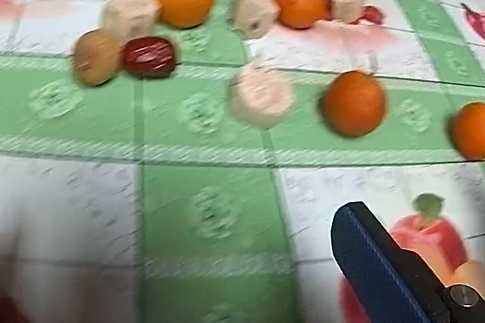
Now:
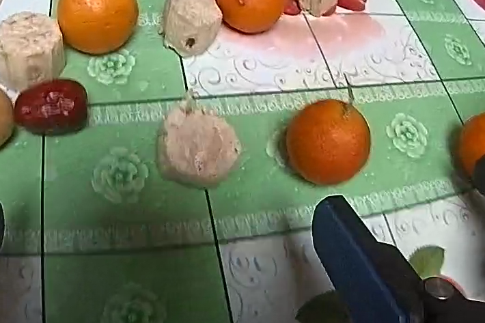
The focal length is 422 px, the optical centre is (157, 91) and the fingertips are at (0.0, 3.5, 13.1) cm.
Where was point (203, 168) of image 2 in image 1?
[266, 107]
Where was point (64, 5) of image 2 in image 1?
out of view
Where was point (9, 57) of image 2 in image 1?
[116, 16]
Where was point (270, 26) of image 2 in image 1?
[310, 25]
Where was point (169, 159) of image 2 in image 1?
[241, 100]
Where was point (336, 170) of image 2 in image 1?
[362, 126]
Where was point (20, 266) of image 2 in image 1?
[121, 169]
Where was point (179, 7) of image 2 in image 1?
out of view
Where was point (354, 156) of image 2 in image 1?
[376, 116]
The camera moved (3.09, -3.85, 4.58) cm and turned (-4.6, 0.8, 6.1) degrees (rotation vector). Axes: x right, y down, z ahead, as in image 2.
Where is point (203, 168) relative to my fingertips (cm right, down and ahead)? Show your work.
Same point in image 1: (266, 107)
Lens distortion: small
With the camera's turn undone = (266, 107) rotated by (4.6, -0.8, -6.1) degrees = (259, 62)
Parallax in y = 62 - 168 = -106 px
Pixels from centre = 62 - 91 = -29 px
Depth = (focal length * move down - pixels from centre * move ahead) / parallax = (422 * (-3.85) - (-29) * 4.58) / (-106) = (-1624.7 - (-132.82)) / (-106) = -1491.88 / (-106) = 14.1 cm
Right of the camera = (x - centre x) * depth / focal length = (203 - 157) * 14.1 / 422 = 1.5 cm
Down from the camera = (y - centre y) * depth / focal length = (168 - 91) * 14.1 / 422 = 2.6 cm
Offset = (right, down, depth) - fingertips = (1.5, 2.6, 14.1) - (0.0, 3.5, 13.1) = (1.5, -0.9, 1.0) cm
Would the fingertips close on that exact spot? maybe
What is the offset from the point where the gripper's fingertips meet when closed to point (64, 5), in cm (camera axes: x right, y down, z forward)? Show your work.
Same point in image 1: out of view, so can't triangulate
Estimated depth ≈ 16.7 cm
Right of the camera ≈ -3.8 cm
Down from the camera ≈ -3.5 cm
Offset = (right, down, depth) - fingertips = (-3.8, -3.5, 16.7) - (0.0, 3.5, 13.1) = (-3.8, -7.0, 3.6) cm
Would the fingertips close on that exact spot? no
